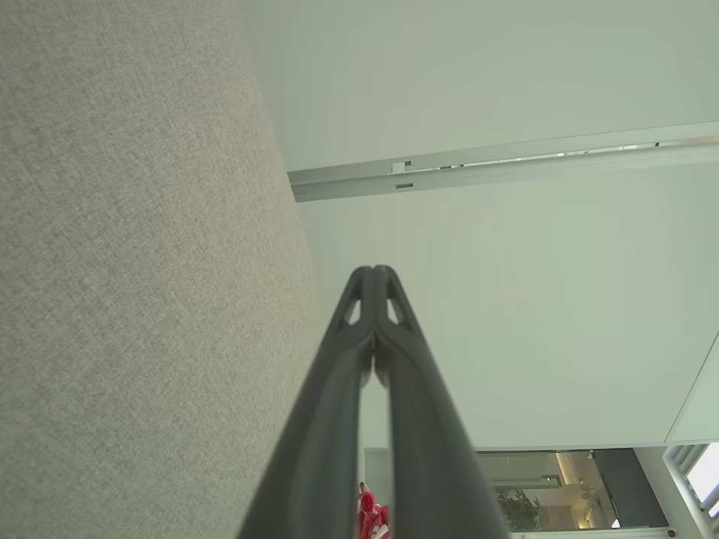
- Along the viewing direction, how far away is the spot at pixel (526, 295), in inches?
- 32.9 inches
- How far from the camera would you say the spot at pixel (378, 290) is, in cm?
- 8.7 centimetres
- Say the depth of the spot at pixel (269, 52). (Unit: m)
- 0.603 metres
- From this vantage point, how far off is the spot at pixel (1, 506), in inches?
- 4.8 inches
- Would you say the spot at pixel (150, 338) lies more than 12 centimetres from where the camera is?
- yes
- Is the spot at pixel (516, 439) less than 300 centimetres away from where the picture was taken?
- yes
